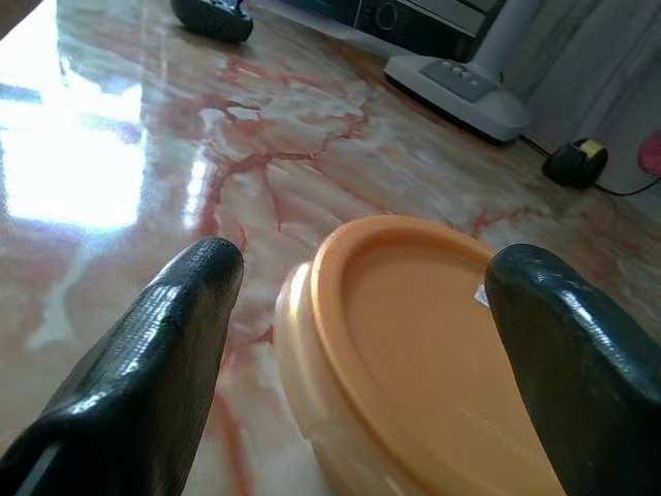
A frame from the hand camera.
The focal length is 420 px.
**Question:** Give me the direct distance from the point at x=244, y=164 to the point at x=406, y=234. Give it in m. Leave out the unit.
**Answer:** 0.154

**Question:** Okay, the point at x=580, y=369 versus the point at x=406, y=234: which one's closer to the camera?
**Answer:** point at x=580, y=369

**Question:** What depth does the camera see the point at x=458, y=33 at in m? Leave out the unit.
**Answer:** 0.961

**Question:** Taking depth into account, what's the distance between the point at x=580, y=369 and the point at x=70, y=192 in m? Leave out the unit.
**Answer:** 0.230

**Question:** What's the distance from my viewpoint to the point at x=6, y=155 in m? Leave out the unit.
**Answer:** 0.212

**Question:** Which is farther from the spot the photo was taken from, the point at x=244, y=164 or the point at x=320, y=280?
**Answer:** point at x=244, y=164

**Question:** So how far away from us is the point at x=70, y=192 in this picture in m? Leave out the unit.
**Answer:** 0.211

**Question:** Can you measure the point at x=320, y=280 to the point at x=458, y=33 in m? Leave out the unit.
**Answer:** 1.006

